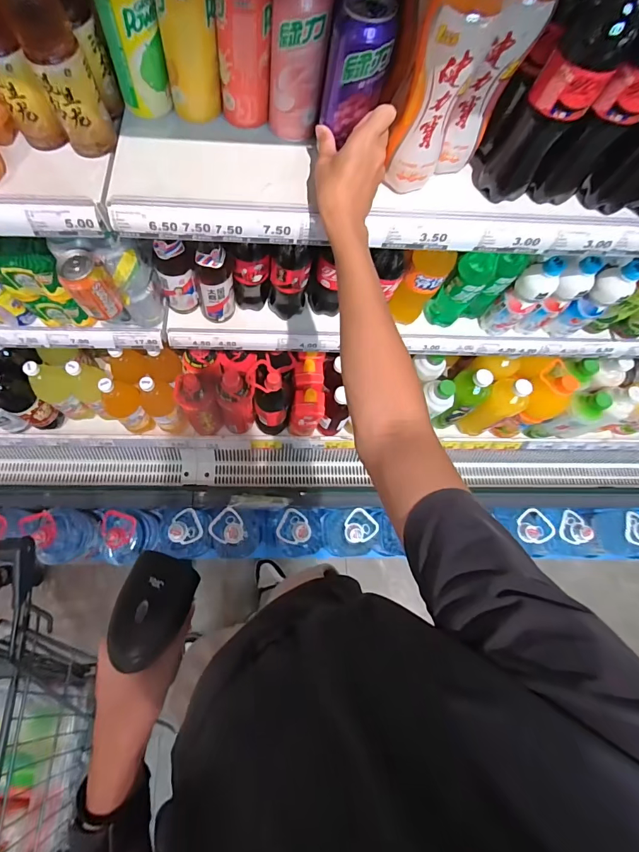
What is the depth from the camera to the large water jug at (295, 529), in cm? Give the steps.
Edges: (271, 532), (321, 532)
Real span across the view ≈ 15.9 cm
Span in the image = 321 − 271 = 50 px
Focal length ≈ 400 px
Distance from the camera = focal length × real span ÷ span in the image = 400 × 15.9 ÷ 50 = 127.2 cm
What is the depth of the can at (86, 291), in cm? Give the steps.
Edges: (66, 256), (118, 320)
Real span across the view ≈ 12.8 cm
Span in the image = √((118 − 66)² + (320 − 256)²) = 82 px
Distance from the camera = focal length × real span ÷ span in the image = 400 × 12.8 ÷ 82 = 62.4 cm
